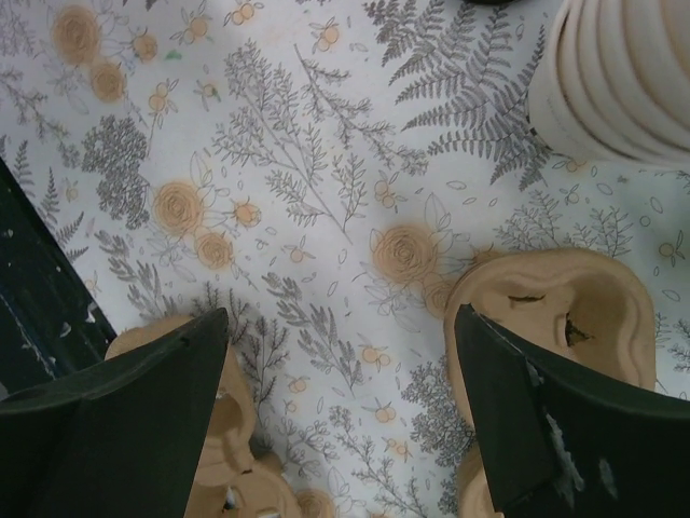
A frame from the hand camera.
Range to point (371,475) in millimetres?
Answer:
324 millimetres
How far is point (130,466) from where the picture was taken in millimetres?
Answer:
84 millimetres
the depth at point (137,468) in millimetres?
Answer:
86 millimetres
